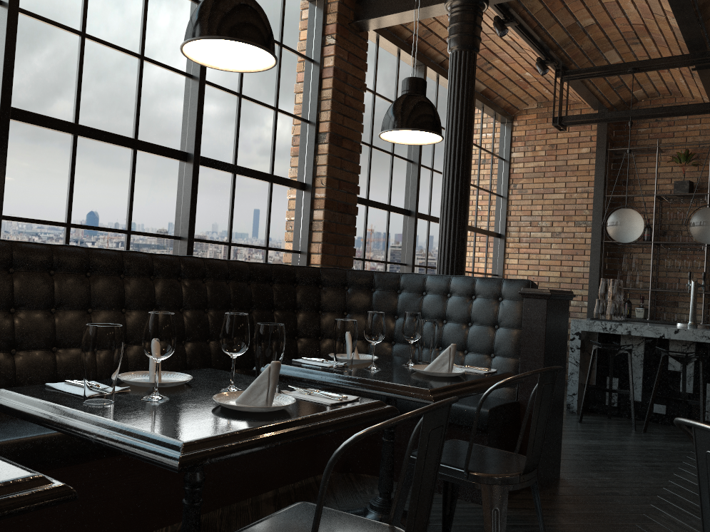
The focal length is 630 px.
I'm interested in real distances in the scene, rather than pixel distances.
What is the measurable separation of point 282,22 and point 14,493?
4457 mm

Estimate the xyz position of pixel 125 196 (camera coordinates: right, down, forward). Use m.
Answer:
(-1.38, -0.42, 3.82)

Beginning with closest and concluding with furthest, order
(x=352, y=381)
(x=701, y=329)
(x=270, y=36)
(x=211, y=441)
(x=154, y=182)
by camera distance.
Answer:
(x=211, y=441) → (x=270, y=36) → (x=352, y=381) → (x=154, y=182) → (x=701, y=329)

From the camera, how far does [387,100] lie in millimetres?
6153

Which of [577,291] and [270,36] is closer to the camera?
[270,36]

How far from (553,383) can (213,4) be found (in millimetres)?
1756

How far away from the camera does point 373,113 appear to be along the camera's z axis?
5952mm

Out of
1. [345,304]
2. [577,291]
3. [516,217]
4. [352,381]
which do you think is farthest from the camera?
[516,217]

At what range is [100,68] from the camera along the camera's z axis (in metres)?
3.65

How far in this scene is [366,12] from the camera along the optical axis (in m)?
5.23

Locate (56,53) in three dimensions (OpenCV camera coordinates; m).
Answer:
(-1.62, -1.16, 3.44)

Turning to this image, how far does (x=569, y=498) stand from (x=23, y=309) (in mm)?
2942

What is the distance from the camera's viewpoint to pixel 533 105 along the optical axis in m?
8.44

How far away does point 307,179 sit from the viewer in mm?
5165

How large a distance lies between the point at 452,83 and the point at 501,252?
4275mm

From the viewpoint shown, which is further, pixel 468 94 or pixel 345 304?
pixel 468 94

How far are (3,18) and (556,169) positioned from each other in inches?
263

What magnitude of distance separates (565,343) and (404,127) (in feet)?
6.40

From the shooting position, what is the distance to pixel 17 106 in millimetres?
3278

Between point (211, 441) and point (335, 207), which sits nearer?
point (211, 441)

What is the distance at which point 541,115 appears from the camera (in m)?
8.39

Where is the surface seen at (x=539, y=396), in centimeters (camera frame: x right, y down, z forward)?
(67, 48, 231)

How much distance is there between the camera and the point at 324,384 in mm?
2463
